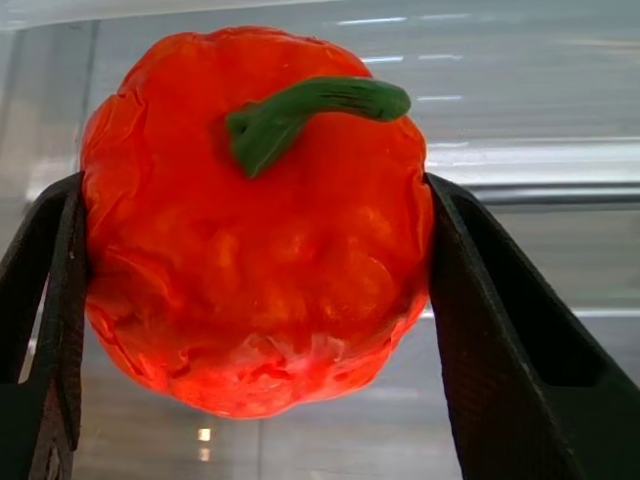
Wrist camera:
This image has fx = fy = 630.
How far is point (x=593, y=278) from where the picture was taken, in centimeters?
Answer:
34.9cm
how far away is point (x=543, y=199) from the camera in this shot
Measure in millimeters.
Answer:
358mm
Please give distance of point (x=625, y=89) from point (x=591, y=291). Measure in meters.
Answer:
0.100m
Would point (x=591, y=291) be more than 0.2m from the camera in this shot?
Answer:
Yes
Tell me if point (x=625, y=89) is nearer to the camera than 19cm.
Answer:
No
